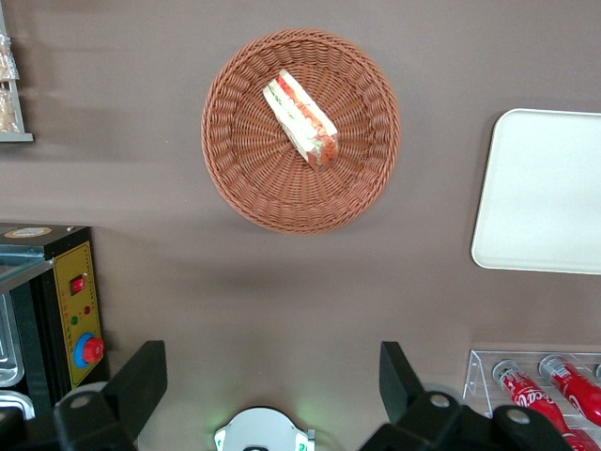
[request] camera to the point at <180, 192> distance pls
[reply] Maybe 0.613 metres.
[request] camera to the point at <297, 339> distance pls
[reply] Maybe 0.682 metres.
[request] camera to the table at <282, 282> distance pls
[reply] Maybe 0.652 metres.
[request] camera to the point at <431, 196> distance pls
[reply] Maybe 0.609 metres.
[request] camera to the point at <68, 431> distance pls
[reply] Maybe 0.093 metres.
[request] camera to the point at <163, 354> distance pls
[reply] Maybe 0.155 metres.
